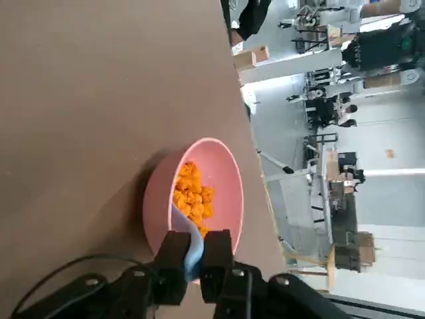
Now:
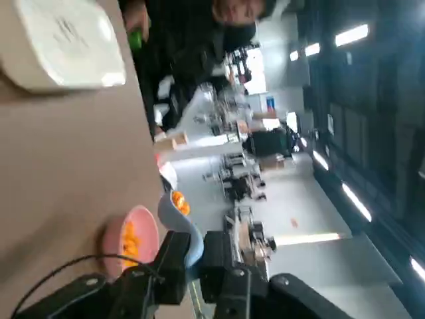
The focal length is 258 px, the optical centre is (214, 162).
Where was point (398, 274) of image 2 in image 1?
out of view
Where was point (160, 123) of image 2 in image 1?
[236, 25]
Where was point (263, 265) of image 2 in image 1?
[352, 198]
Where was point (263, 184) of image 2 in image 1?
[354, 109]
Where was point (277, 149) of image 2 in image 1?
[393, 57]
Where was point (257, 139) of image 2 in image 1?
[366, 45]
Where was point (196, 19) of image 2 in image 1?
out of view
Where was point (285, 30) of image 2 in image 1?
out of view
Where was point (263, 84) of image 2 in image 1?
out of view
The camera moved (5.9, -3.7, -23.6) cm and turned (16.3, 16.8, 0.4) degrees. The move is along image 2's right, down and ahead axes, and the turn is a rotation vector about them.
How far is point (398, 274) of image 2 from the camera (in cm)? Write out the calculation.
In image 1: out of view, so can't triangulate
Estimated depth ≈ 434.1 cm
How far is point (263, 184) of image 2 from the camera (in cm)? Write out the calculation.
In image 1: (354, 109)
Lens distortion: small
Without the rotation = (354, 109) rotated by (-16.3, -16.8, -0.4) degrees = (266, 185)
Parallax in x = 266 - 263 = 3 px, too small to triangulate
Estimated depth ≈ 727.0 cm
